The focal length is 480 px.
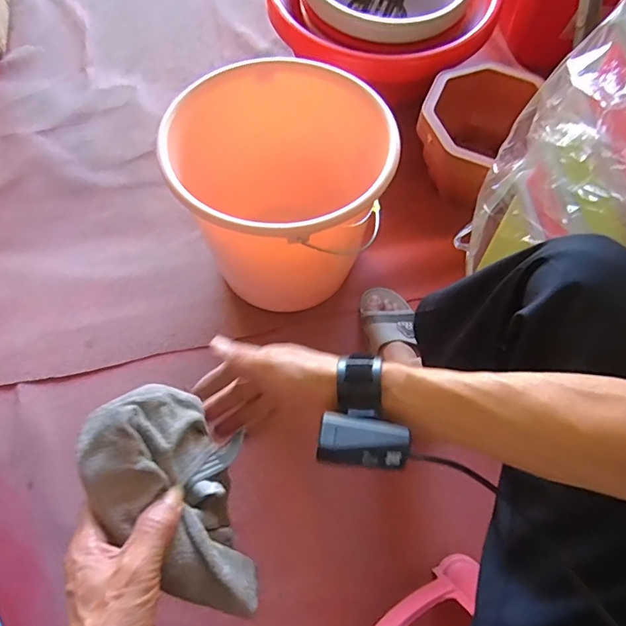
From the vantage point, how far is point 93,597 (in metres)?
0.321

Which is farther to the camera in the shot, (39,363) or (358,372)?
(39,363)

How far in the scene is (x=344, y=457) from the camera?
1.178ft

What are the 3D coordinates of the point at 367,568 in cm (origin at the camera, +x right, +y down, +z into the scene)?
(8.7, 40.5, 76.0)

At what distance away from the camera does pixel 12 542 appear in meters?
0.730

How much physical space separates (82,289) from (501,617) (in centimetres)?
82.2

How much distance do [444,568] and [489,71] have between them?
86.6 centimetres

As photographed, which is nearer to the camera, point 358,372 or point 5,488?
point 358,372

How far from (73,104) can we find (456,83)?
827mm

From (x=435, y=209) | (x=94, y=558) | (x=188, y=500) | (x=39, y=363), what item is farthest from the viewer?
(x=435, y=209)

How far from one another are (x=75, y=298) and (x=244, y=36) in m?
0.749

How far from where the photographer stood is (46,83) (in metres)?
1.100

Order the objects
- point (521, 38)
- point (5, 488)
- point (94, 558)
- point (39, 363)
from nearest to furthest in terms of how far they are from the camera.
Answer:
point (94, 558) < point (5, 488) < point (39, 363) < point (521, 38)

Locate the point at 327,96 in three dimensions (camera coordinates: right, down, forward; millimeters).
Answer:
(23, -339, 753)

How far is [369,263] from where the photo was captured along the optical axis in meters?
0.954

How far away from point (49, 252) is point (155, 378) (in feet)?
1.129

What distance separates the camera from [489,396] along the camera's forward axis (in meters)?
0.351

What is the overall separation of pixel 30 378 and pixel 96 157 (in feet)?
1.588

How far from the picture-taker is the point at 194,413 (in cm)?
42.9

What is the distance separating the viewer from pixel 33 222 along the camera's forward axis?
0.957m

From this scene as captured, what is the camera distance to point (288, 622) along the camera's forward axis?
2.367 feet

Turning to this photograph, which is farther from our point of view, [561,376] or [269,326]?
[269,326]

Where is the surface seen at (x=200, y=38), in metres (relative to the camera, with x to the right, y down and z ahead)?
(-0.274, -0.669, 1.167)
